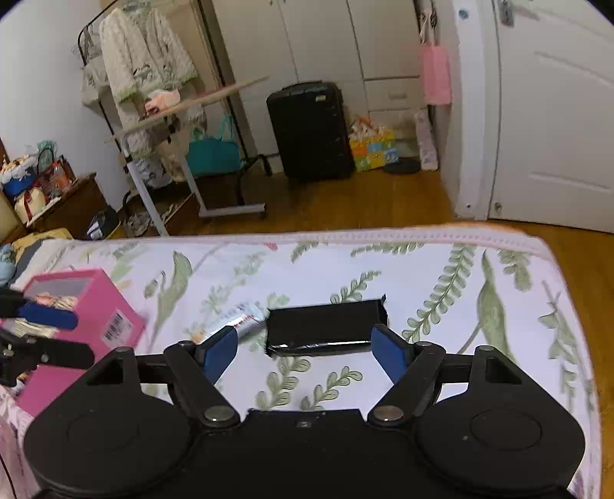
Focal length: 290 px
- depth at the black pouch: 26.6 cm
- camera depth of the black suitcase: 129.8 cm
- distance between the black pouch located at (340, 328) and the black suitcase located at (307, 120): 130.2 cm
- the black pouch length: 11.8 cm
